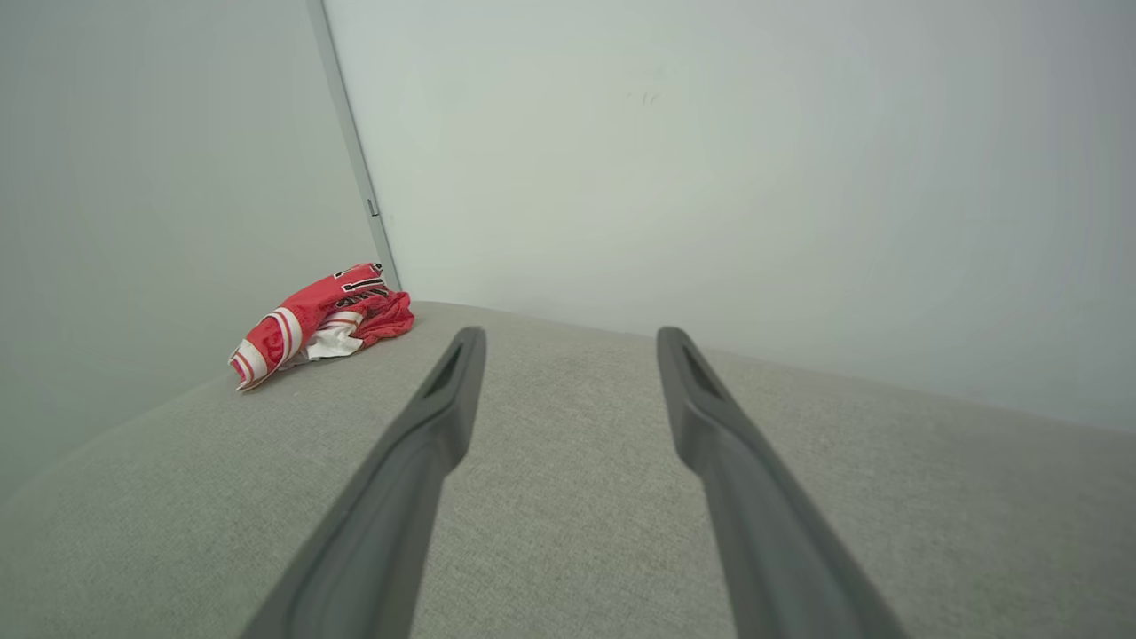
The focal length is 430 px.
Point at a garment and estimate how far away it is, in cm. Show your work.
Location: (344, 313)
Edge pixels: (302, 289), (328, 356)
Size in pixels = sqrt((328 - 302)**2 + (356 - 289)**2) = 72 px
Physical size ~ 8.5 cm
Distance from the camera = focal length * physical size / size in pixels = 430 * 8.5 / 72 = 50.8 cm
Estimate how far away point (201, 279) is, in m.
0.716
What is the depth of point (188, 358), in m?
0.716
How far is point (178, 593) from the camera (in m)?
0.244
